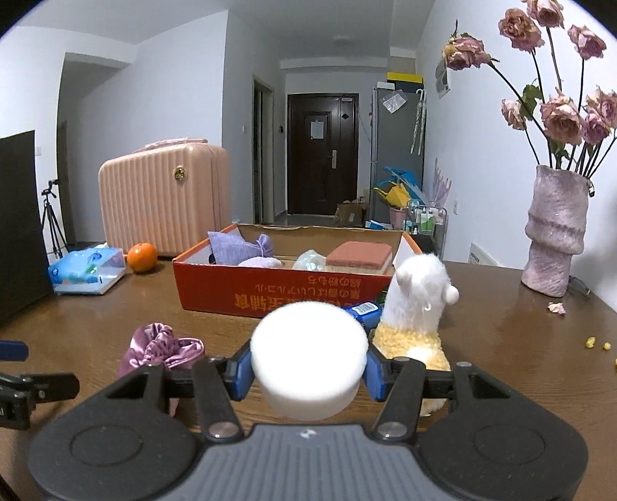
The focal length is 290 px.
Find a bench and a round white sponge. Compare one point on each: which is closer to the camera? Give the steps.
Bench: at (501, 347), depth ≈ 28.6 cm
Round white sponge: at (309, 347), depth ≈ 11.1 cm
Depths: 11.1 < 28.6
Answer: round white sponge
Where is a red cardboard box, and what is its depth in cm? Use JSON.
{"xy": [277, 288], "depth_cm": 33.2}
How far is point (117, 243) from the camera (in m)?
0.56
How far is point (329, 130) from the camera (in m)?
4.27
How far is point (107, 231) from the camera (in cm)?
55.0
